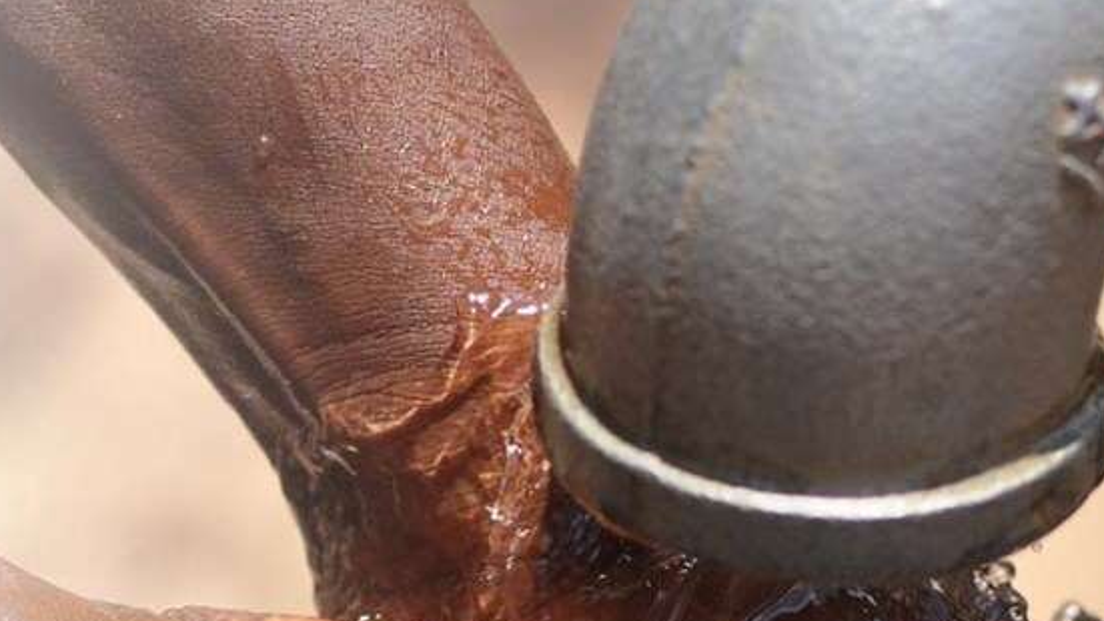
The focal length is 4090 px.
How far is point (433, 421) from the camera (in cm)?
61.1
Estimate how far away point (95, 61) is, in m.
0.60
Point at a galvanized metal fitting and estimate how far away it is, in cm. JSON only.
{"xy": [822, 517], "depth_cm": 48.1}
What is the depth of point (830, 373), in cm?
47.4
